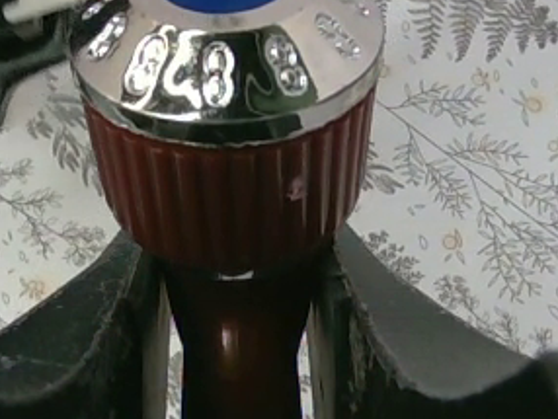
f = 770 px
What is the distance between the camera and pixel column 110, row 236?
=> Around 41.9 centimeters.
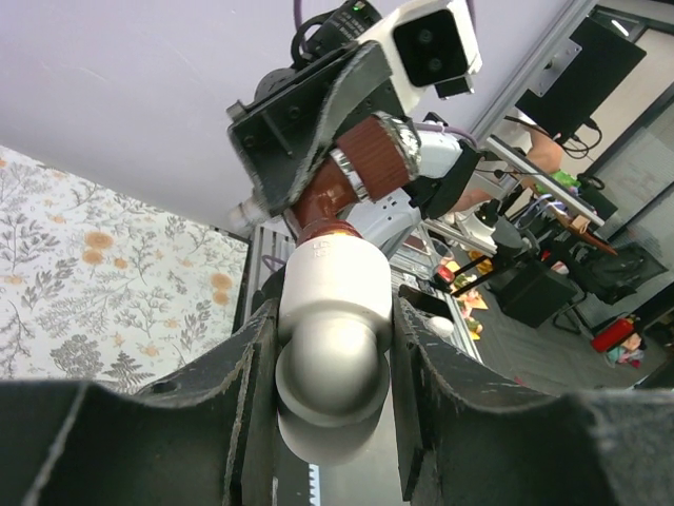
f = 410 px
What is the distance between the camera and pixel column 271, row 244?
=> Around 89.1 centimeters.
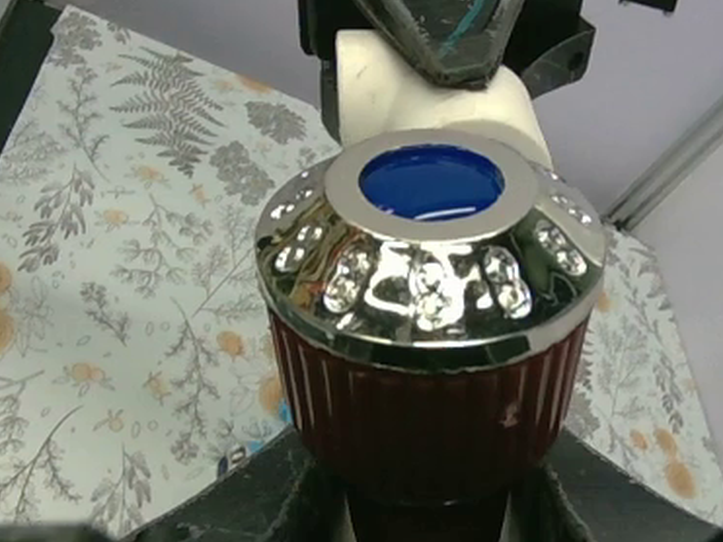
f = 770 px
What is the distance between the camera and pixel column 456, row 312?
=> Around 7.3 centimeters.
